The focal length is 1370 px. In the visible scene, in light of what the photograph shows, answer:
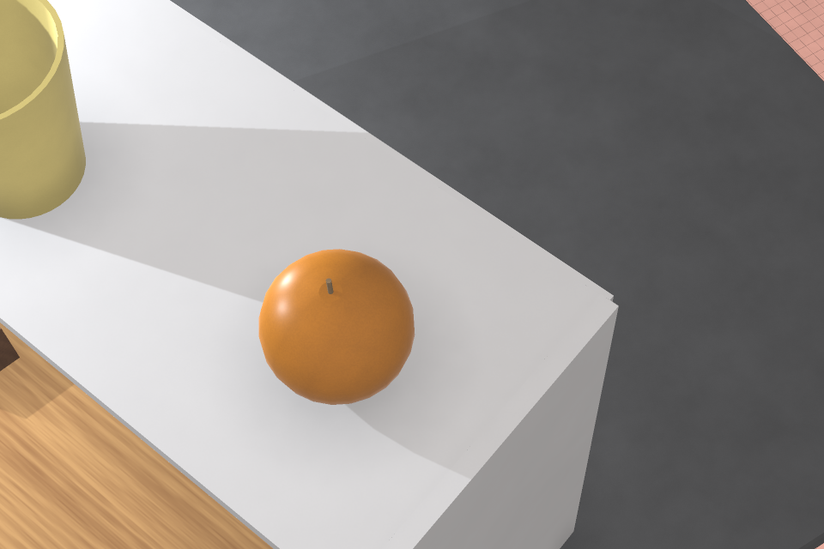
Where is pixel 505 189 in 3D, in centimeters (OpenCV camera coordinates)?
(7.7, -7.0, 112.2)

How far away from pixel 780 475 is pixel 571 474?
22.7cm

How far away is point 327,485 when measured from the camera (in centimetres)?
64.2

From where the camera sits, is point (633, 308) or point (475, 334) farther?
point (633, 308)

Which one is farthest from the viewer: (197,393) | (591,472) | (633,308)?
(633,308)

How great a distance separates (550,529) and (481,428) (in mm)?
265

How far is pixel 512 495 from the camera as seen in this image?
736 millimetres

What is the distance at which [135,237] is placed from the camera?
0.71 meters

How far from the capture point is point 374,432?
0.65 meters

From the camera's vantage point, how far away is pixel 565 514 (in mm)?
906

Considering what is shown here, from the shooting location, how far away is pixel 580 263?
108.5 centimetres

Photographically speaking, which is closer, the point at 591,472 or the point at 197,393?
the point at 197,393

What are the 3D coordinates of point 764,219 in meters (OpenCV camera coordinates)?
(0.283, -0.044, 1.099)

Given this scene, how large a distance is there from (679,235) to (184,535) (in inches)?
19.31

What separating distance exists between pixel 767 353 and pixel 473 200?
0.26 meters

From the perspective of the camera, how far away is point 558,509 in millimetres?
874

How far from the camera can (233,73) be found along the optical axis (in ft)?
2.51

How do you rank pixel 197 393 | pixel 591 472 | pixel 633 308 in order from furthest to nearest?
pixel 633 308
pixel 591 472
pixel 197 393

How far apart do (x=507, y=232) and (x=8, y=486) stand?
1.132ft

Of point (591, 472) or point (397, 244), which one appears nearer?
point (397, 244)

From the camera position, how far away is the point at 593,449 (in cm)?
100.7

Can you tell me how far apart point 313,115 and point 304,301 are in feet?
0.54

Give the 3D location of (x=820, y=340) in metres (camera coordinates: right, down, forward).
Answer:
(0.311, 0.051, 1.044)
